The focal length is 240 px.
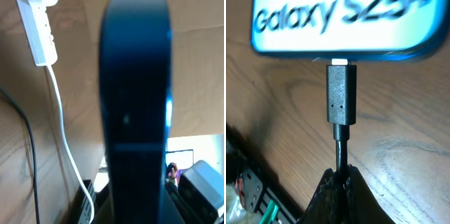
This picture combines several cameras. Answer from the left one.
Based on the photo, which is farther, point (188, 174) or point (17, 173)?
point (17, 173)

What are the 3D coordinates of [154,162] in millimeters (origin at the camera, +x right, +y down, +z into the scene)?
(10, 11, 52)

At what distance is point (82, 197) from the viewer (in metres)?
0.605

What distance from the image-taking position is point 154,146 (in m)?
0.050

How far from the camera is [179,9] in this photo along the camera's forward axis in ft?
2.531

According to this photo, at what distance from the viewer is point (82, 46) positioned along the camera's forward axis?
2.520ft

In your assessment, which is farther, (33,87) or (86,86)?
(86,86)

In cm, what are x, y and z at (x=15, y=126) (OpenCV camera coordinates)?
(-14.9, 2.3, 39.0)

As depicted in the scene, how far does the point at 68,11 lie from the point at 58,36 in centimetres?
13.2

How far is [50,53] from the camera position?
47.6 centimetres

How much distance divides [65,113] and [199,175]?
0.449 metres

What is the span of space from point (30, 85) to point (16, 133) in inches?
3.82

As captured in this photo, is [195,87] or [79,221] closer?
[79,221]

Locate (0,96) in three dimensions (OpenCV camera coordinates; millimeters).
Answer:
(-159, -22, 361)

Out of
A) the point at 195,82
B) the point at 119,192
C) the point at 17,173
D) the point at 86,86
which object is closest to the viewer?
the point at 119,192

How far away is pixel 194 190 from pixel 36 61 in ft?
1.277

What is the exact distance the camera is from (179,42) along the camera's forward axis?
31.83 inches

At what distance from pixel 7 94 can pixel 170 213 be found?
35.5cm

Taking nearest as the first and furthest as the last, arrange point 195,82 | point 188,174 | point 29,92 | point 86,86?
point 188,174 < point 29,92 < point 86,86 < point 195,82

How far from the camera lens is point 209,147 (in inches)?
125.19

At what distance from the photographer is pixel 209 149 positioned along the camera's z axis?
3185 millimetres

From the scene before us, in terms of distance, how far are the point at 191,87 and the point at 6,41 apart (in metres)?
0.656

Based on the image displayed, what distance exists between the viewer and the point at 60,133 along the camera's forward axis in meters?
0.544
